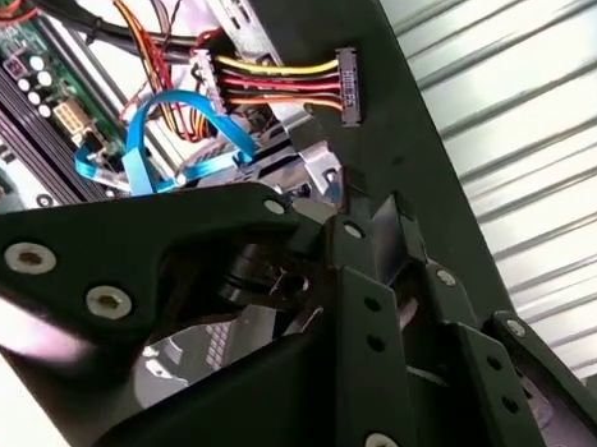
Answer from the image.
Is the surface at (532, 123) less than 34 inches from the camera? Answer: yes
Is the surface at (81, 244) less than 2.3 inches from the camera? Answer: no
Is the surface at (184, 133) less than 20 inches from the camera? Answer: yes
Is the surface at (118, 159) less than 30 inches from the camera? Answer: yes
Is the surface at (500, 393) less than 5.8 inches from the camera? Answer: yes
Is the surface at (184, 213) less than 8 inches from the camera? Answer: yes
